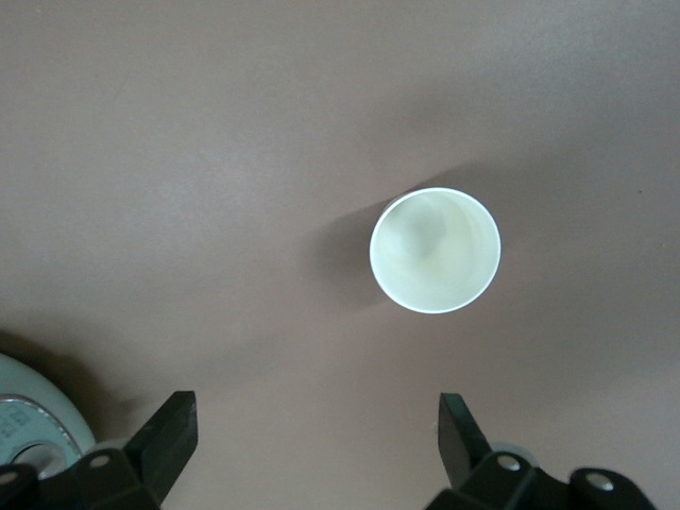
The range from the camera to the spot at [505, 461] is 4.2 in.
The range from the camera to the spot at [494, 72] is 11.6 in.
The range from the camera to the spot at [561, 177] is 12.3 in.
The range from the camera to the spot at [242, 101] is 11.9 in.
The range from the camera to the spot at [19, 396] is 12.1 in.
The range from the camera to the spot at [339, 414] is 14.6 in.
